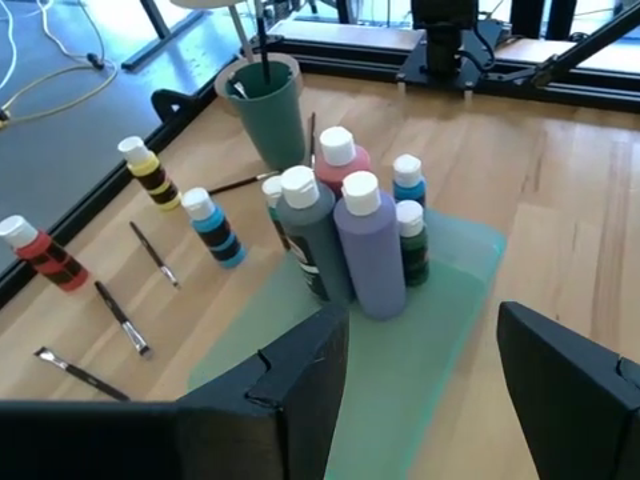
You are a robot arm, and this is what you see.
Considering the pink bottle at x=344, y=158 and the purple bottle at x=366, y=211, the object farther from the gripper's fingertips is the pink bottle.
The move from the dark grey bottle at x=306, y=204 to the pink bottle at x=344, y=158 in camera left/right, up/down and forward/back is 2.8 cm right, 4.2 cm up and 2.6 cm forward.
